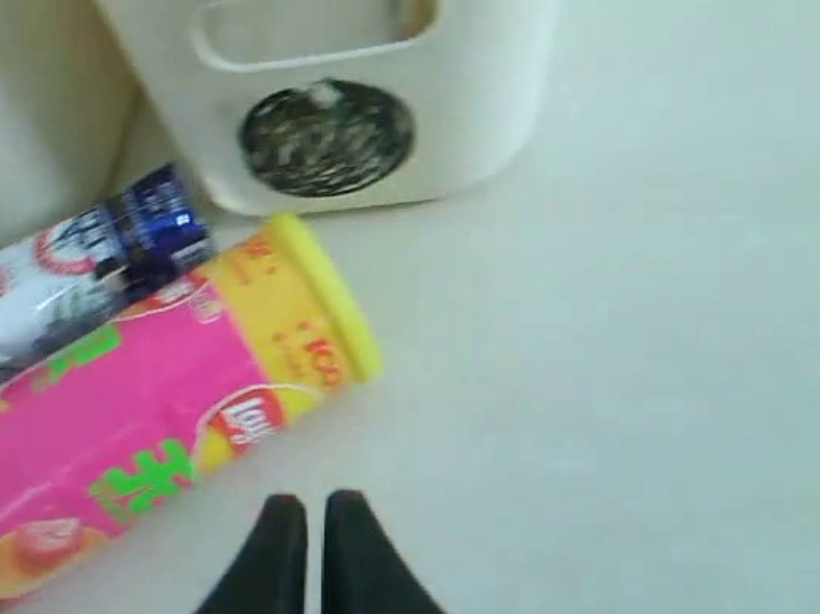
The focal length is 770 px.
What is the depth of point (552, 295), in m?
0.314
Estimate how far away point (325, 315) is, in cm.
25.8
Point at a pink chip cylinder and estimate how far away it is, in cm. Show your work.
Pixel: (55, 485)
Edges: (8, 384), (108, 538)
Apparent size = √((108 − 8)² + (538 − 384)²) = 184 px
Physical size ≈ 6.5 cm
Depth = focal length × physical size / apparent size = 770 × 6.5 / 184 = 27.2 cm
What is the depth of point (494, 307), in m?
0.316
